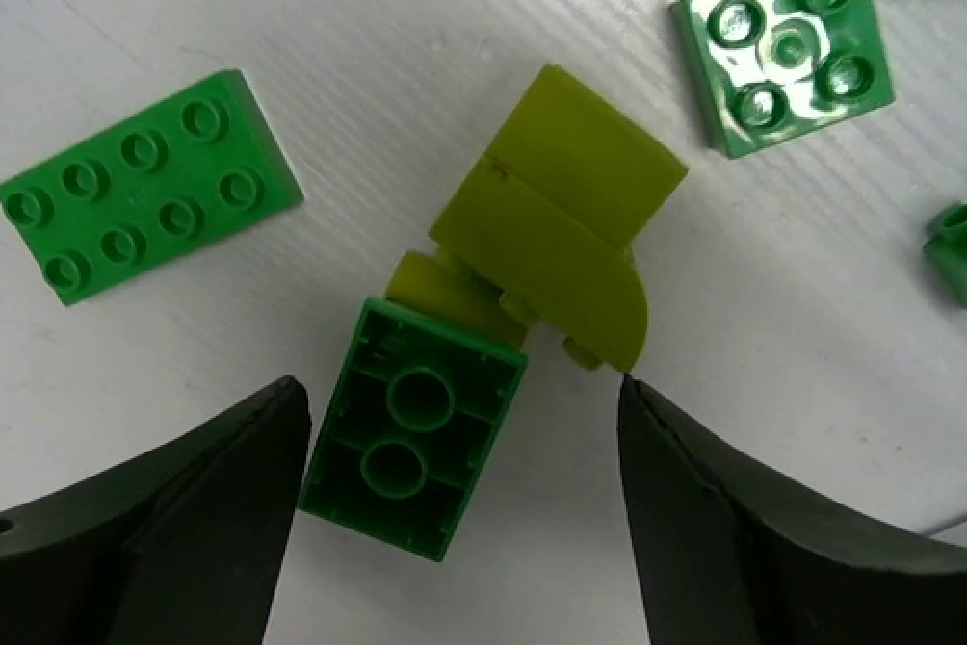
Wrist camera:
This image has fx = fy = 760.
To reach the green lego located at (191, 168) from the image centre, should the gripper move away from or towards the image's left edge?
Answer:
towards
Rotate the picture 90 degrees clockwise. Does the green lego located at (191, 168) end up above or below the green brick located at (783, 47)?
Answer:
above
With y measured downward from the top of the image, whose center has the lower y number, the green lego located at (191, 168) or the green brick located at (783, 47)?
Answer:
the green brick
